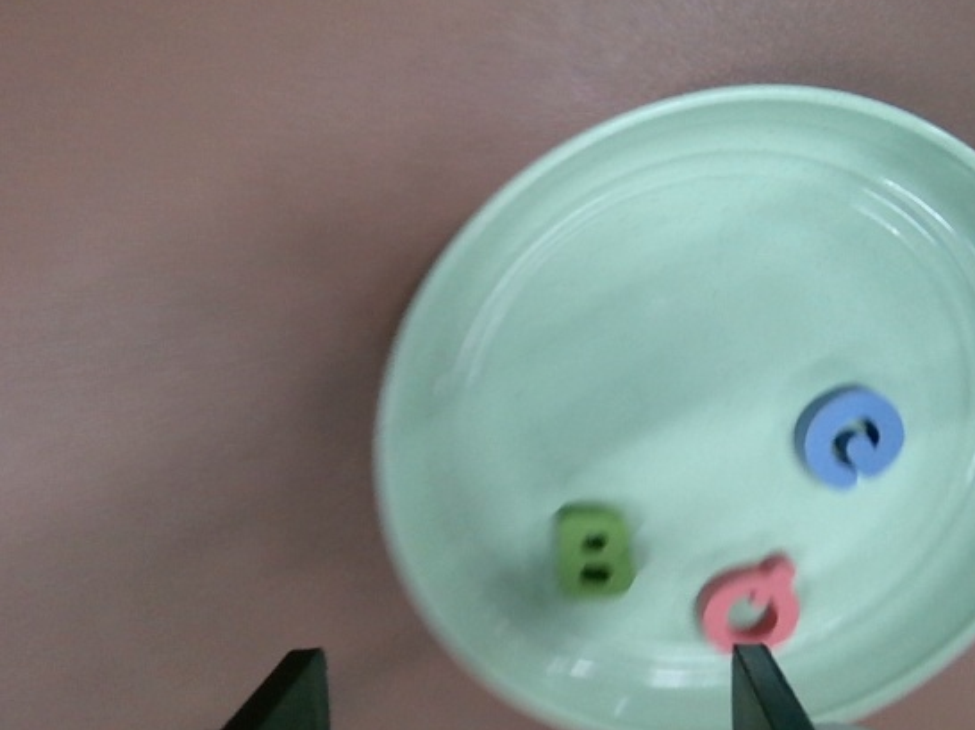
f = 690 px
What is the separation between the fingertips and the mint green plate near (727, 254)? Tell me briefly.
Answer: From the end effector fingertips to the mint green plate near (727, 254) it is 4.7 in.
